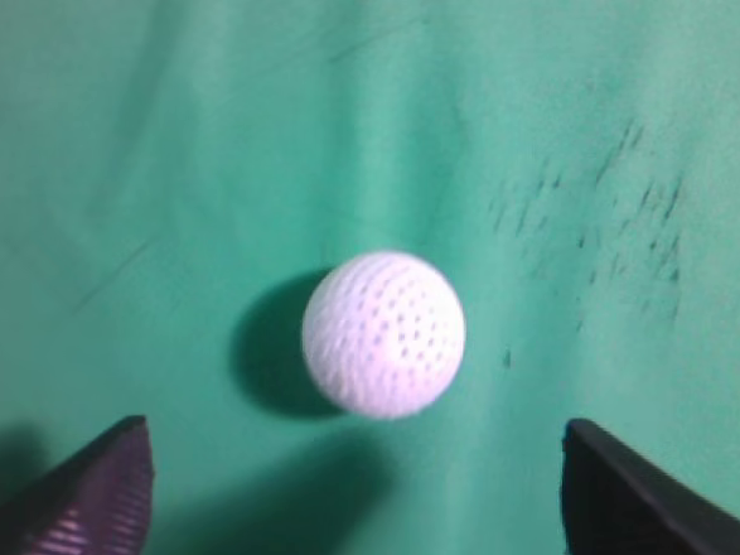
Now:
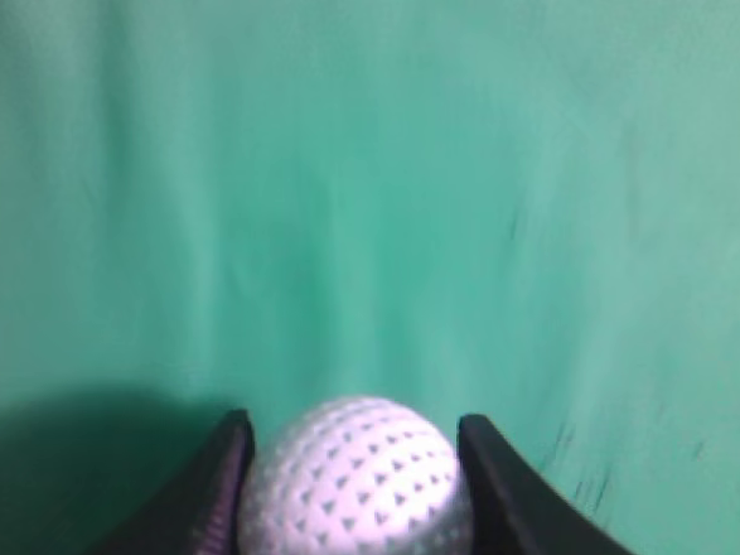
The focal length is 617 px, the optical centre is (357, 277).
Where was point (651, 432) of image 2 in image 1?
[707, 183]
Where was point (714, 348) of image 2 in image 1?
out of view
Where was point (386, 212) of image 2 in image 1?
out of view
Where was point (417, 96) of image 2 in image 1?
out of view
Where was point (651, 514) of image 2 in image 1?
[702, 276]
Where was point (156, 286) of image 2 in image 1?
out of view
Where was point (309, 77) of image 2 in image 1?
out of view
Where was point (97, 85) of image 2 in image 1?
out of view
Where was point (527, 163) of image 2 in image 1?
out of view
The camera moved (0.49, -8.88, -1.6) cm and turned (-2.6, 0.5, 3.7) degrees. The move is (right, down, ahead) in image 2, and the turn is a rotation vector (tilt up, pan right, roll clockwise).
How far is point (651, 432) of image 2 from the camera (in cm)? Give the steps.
Same point in image 1: (707, 183)
Lens distortion: small
Corrected for the turn = (707, 183) rotated by (2.6, -0.5, -3.7) degrees = (695, 132)
Shift in y = 132 - 432 = -300 px
Pixels from centre = 132 - 277 = -145 px
Depth = (focal length × move down - pixels from centre × move ahead) / shift = (617 × (-8.88) - (-145) × (-1.6)) / (-300) = (-5478.96 - 232) / (-300) = -5710.96 / (-300) = 19.0 cm
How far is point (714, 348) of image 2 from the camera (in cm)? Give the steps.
Same point in image 1: out of view, so can't triangulate
Depth by eye ≈ 18.9 cm
